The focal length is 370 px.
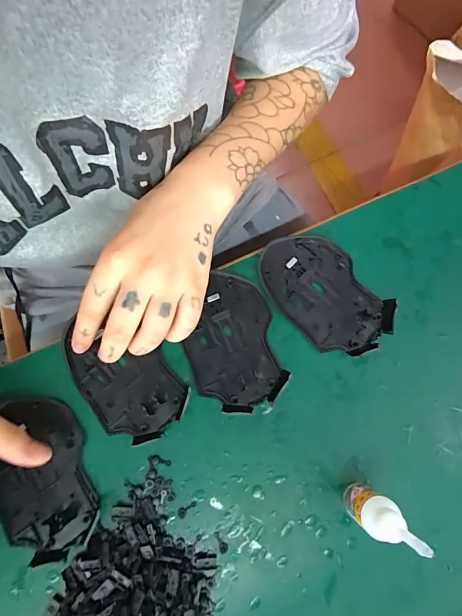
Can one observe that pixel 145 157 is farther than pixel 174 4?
Yes

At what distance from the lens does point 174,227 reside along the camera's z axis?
0.872 feet

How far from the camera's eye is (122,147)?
255mm

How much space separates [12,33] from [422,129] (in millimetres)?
551

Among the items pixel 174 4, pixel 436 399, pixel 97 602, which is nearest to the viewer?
pixel 174 4

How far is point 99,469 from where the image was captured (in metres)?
0.273

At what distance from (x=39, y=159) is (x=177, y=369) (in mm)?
174

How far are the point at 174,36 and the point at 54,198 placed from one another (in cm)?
13.8

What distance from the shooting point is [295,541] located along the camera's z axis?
0.261 m

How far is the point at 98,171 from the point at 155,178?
4.2 cm

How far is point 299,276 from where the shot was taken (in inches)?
12.07

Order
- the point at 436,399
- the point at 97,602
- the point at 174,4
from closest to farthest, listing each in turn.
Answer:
the point at 174,4, the point at 97,602, the point at 436,399

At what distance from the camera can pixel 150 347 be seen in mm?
260

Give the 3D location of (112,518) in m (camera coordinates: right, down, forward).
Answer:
(-0.084, 0.150, 0.263)

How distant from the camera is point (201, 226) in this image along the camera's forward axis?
278mm

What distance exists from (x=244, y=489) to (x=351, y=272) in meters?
0.189

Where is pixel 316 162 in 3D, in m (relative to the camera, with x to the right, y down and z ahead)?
(0.264, -0.447, 1.133)

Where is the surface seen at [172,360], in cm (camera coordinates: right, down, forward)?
(-4.6, 4.2, 29.1)

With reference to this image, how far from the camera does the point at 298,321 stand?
297mm

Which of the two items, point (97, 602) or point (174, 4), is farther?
point (97, 602)

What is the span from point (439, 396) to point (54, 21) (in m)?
0.338

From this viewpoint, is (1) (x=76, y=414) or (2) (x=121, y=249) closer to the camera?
(2) (x=121, y=249)

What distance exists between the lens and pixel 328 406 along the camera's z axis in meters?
0.283
